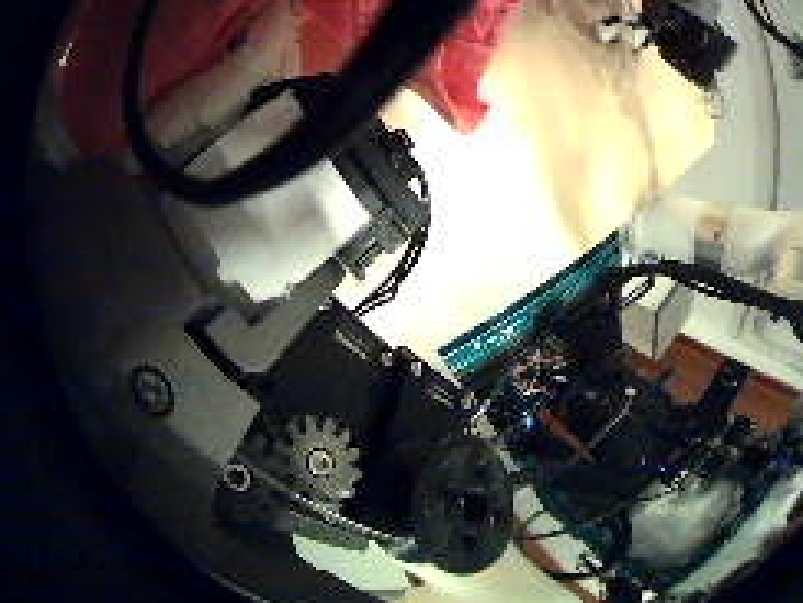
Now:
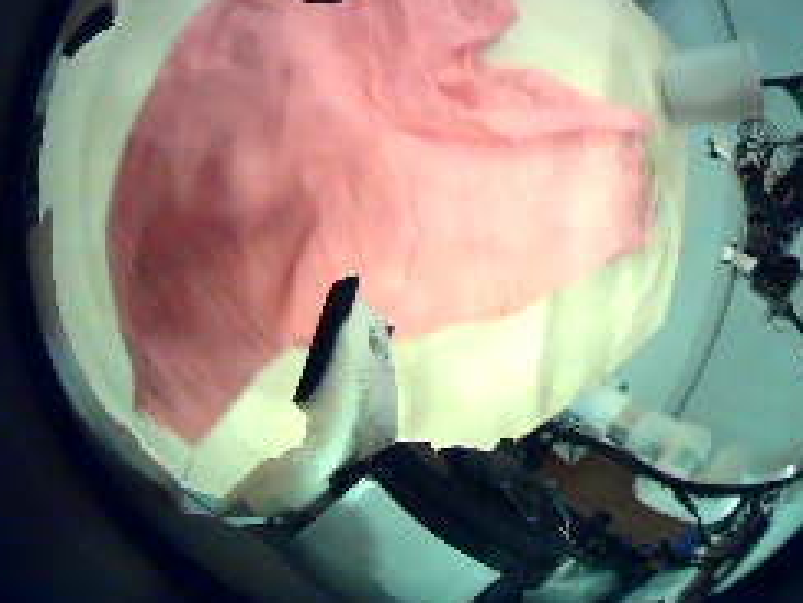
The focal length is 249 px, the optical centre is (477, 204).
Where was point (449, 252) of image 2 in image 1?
out of view
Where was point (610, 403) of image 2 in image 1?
[684, 211]
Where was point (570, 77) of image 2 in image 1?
out of view
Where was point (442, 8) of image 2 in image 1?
out of view
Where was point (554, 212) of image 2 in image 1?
out of view
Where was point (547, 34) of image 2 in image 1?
out of view
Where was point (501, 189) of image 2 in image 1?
out of view
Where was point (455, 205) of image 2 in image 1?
out of view
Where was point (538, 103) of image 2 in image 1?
out of view
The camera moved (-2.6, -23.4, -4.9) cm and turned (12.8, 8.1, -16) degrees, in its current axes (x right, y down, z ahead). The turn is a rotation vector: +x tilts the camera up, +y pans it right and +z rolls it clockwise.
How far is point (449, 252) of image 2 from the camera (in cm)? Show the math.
In image 1: out of view, so can't triangulate
Depth ~ 18.2 cm
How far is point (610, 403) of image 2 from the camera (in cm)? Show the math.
In image 1: (684, 211)
Lens distortion: too large to triangulate
Depth ~ 36.2 cm
